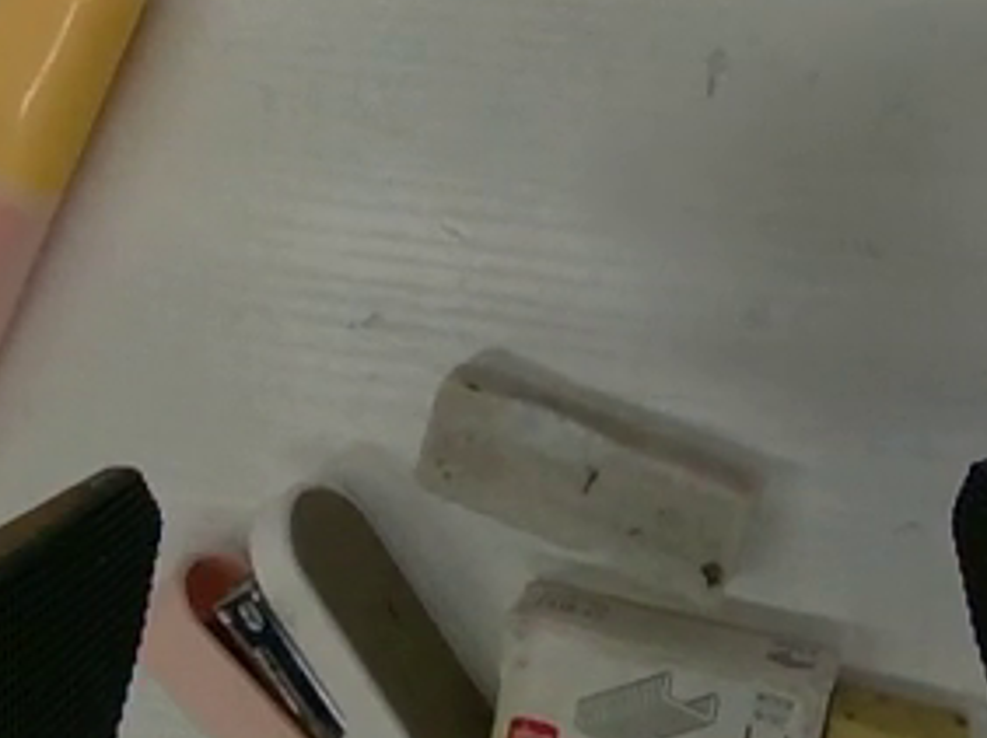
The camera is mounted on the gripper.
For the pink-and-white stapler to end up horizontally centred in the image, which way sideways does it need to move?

right

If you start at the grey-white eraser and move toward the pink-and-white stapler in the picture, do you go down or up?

down

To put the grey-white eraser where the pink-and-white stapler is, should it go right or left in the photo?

left

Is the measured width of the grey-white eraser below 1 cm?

no

